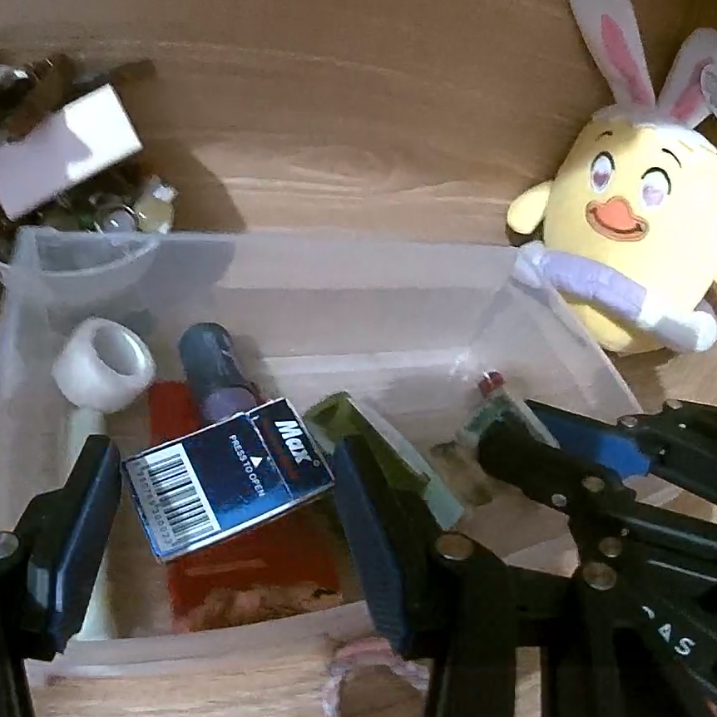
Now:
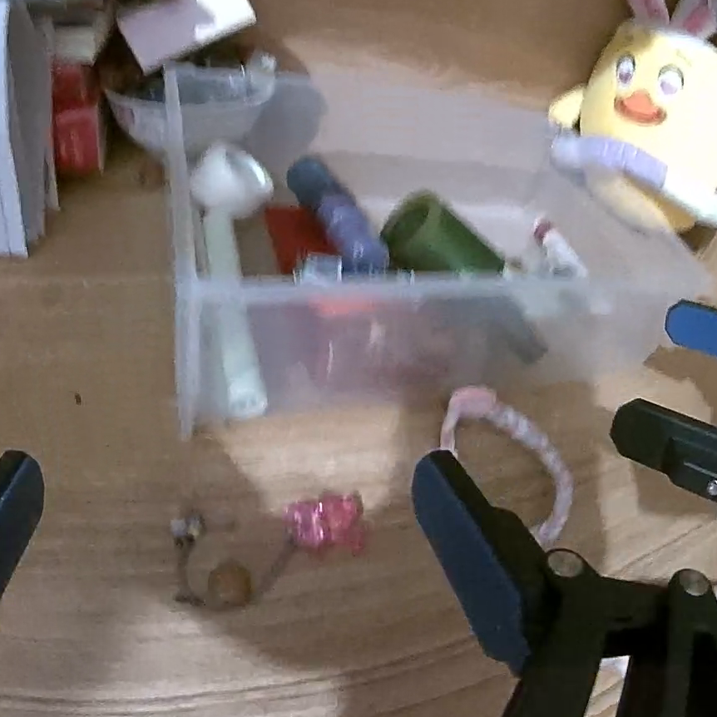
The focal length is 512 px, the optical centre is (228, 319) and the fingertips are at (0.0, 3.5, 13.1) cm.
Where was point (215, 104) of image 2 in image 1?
[89, 264]
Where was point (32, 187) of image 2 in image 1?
out of view
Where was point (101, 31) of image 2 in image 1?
out of view
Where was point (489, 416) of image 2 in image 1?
[384, 665]
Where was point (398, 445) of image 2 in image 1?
[275, 698]
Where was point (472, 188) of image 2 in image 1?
[413, 330]
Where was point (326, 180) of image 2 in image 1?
[218, 361]
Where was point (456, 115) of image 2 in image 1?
[390, 254]
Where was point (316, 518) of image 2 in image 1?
out of view
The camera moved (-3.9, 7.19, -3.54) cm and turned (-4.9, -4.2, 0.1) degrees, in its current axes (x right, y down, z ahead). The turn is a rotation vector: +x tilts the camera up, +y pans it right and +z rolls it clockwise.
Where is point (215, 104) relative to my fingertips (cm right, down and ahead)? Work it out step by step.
Same point in image 1: (89, 264)
Lens distortion: too large to triangulate
Estimated depth ~ 25.1 cm
Right of the camera ~ -0.7 cm
Down from the camera ~ -11.2 cm
From the fingertips = (right, down, depth) - fingertips = (-0.7, -11.2, 25.1) - (0.0, 3.5, 13.1) = (-0.7, -14.7, 12.0) cm
Between the fingers? no
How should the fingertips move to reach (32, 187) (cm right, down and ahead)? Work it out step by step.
Same point in image 1: out of view, so can't triangulate
Estimated depth ~ 23.7 cm
Right of the camera ~ -9.8 cm
Down from the camera ~ -6.6 cm
From the fingertips = (right, down, depth) - fingertips = (-9.8, -6.6, 23.7) - (0.0, 3.5, 13.1) = (-9.8, -10.1, 10.6) cm
Between the fingers? no
